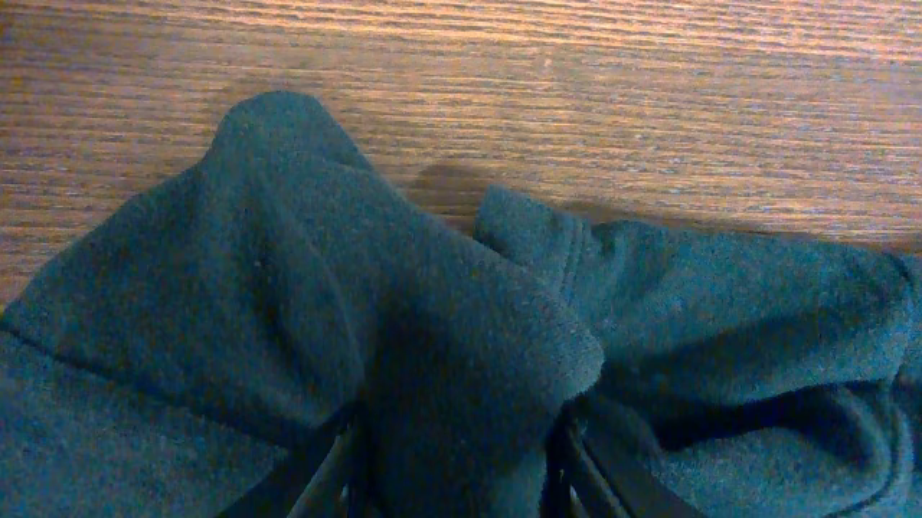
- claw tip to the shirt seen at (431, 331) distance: 2.2 centimeters.
